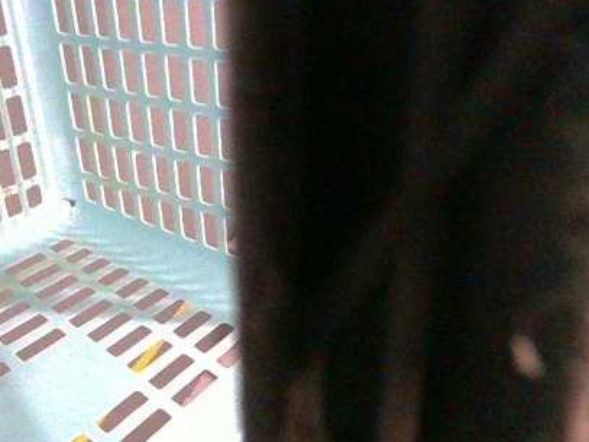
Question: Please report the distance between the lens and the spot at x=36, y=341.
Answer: 266 mm

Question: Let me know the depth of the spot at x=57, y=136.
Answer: 324 mm

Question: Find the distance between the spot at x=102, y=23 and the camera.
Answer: 282 mm

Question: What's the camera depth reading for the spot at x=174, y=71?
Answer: 270 mm

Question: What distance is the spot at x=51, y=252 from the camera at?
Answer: 324 mm

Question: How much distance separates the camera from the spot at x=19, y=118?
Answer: 310 mm

